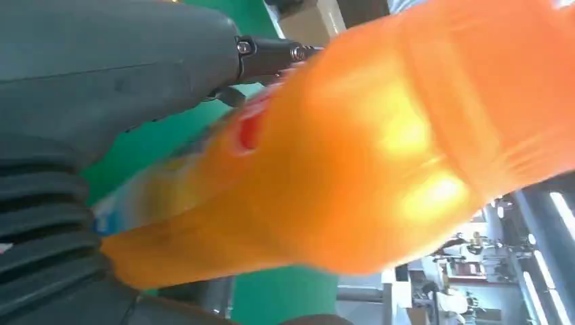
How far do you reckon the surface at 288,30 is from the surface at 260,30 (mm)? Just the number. 170
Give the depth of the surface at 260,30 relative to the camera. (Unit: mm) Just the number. 683
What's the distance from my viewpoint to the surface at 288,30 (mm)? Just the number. 825
